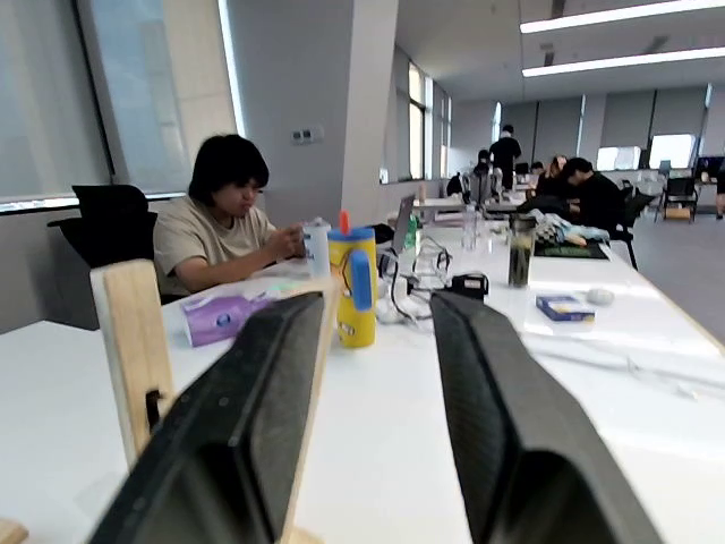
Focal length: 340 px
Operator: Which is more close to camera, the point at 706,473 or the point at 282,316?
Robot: It looks like the point at 282,316 is nearer.
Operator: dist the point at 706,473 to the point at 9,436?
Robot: Approximately 778 mm.
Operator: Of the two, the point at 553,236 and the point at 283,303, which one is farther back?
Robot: The point at 553,236 is further away.
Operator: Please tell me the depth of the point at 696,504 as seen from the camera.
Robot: It's 294 mm away.
